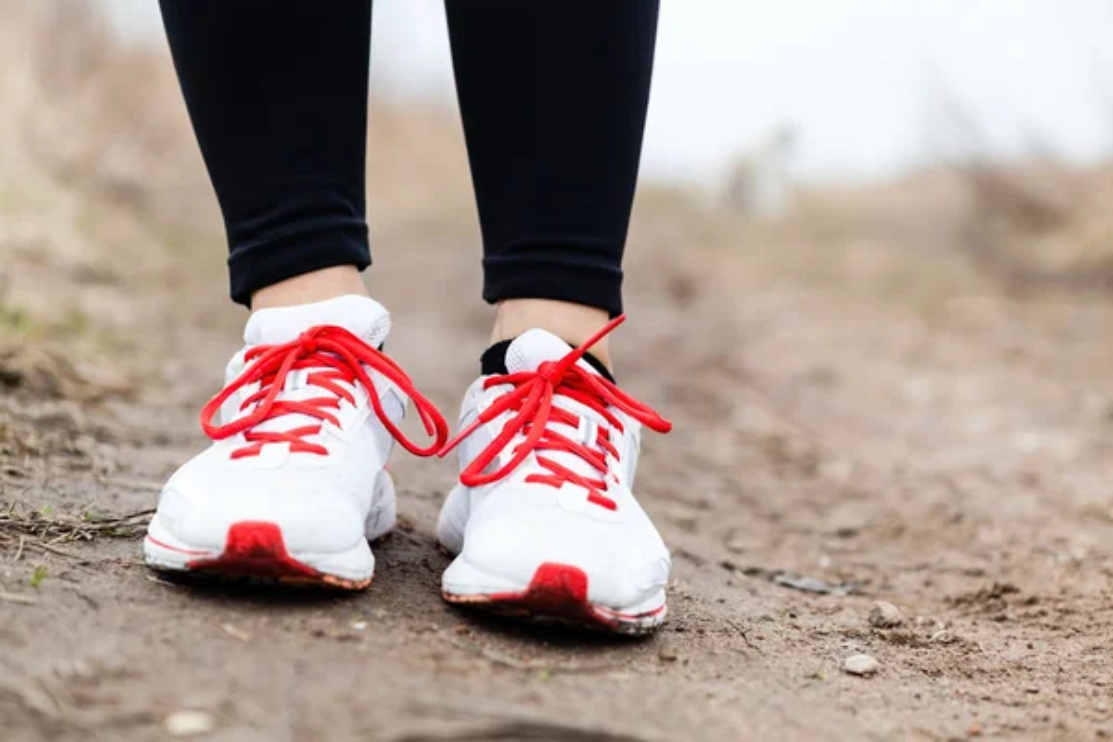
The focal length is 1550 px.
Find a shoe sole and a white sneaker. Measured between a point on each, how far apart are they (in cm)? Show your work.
Shoe sole: at (273, 551), depth ≈ 67.8 cm
White sneaker: at (553, 496), depth ≈ 73.0 cm
Difference in the image plane ≈ 12.4 cm
Depth difference = 73.0 - 67.8 = 5.2 cm
Distance = √(difference in the image plane² + depth difference²) = √(12.4² + 5.2²) = 13.4 cm
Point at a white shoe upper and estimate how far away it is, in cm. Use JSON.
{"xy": [297, 438], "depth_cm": 72.9}
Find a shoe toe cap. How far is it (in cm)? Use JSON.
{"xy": [572, 548], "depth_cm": 70.3}
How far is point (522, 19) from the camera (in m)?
0.746
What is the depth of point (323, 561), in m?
0.691
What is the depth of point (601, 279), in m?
0.779
